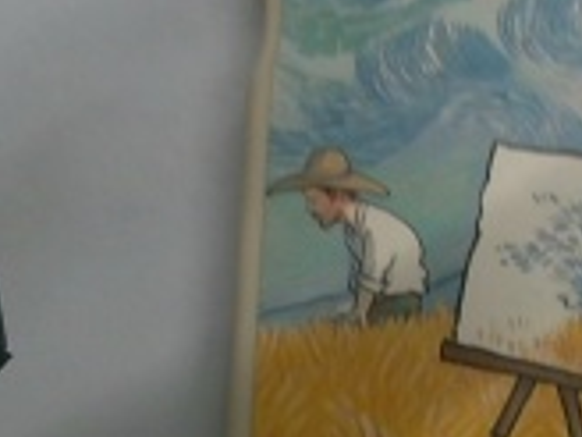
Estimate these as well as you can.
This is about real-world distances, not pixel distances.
Please give distance of the spot at pixel <90, 23> from the spot at pixel <23, 111>. Roughly is fine. Say it as you would aloud. -> Three centimetres
distance from the spot at pixel <207, 33> to the spot at pixel <51, 40>? Roughly is fine. Say it as you would aloud. -> Three centimetres
How far does the spot at pixel <23, 111> lie from the point of view of this shot? Roughly is fine. Say it as you would aloud. -> Sixteen centimetres
what is distance between the spot at pixel <218, 40> and the spot at pixel <253, 69>
Roughly is fine. Say it as you would aloud. -> One centimetre
I'd like the distance from the camera to the spot at pixel <207, 33>. Roughly is fine. Say it as you would aloud. -> Eighteen centimetres
What's the distance from my viewpoint to the spot at pixel <218, 40>? Roughly is fine. Say it as you would aloud. -> Eighteen centimetres
Are the camera and the spot at pixel <51, 40> less than 7 centimetres apart? Write 1 for yes and 0 for no. -> 0
